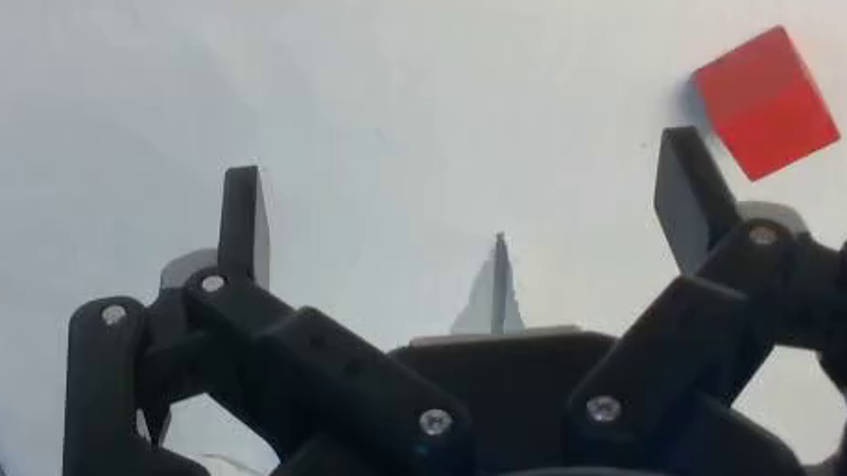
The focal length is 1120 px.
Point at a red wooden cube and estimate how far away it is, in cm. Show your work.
Location: (766, 106)
Opposite edges: (736, 48), (792, 160)
Span in the image = √((792 - 736)² + (160 - 48)²) = 125 px
Physical span ≈ 6.6 cm
Depth = focal length × physical span / span in the image = 1120 × 6.6 / 125 = 59.1 cm
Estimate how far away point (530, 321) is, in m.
0.752
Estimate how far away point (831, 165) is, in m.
0.655
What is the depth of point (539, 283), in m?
0.728
